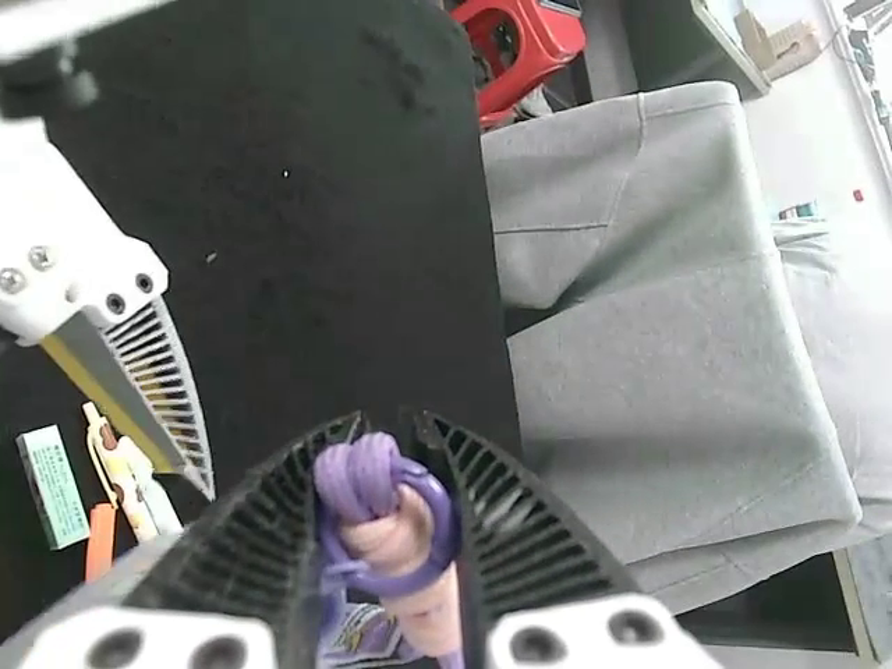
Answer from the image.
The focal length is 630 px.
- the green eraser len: 6.1 centimetres
